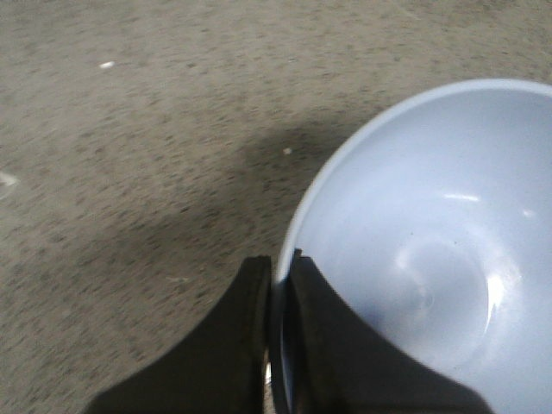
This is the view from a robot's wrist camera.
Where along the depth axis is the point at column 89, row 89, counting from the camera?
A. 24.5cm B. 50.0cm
A

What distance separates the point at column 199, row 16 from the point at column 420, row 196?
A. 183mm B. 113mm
A

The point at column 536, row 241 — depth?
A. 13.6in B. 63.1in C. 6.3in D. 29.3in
C

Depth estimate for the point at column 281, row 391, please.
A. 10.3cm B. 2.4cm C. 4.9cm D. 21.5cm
A

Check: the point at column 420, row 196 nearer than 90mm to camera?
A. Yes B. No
B

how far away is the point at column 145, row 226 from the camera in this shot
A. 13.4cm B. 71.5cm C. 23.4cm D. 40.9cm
C

